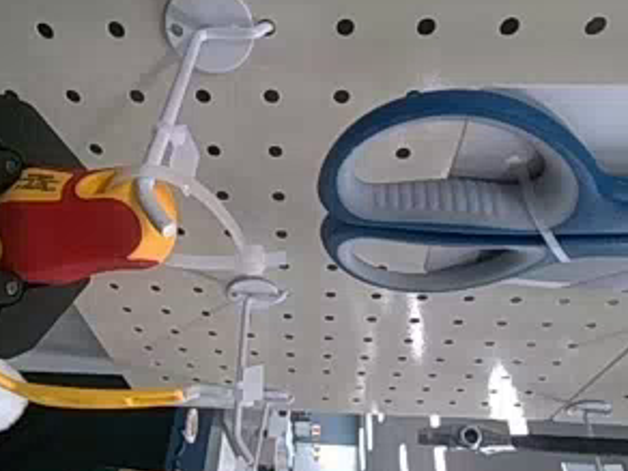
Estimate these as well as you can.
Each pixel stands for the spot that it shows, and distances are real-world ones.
What's the as-the-crow-flies distance from the spot at pixel x=220, y=231 to the spot at pixel x=543, y=130? Round it.
Answer:
They're about 7 in apart.
Estimate the camera's range to the spot at pixel x=207, y=181. Round it.
Answer:
It's about 9 in away.
Quick one: the spot at pixel x=194, y=375 or the hook at pixel x=177, y=102, which is farther out from the camera?
Answer:
The spot at pixel x=194, y=375 lies farther out.
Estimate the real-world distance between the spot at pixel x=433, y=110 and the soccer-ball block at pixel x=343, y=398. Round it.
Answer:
I can't spot any soccer-ball block.
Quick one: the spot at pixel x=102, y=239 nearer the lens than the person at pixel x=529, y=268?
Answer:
This photo doesn't show any person.
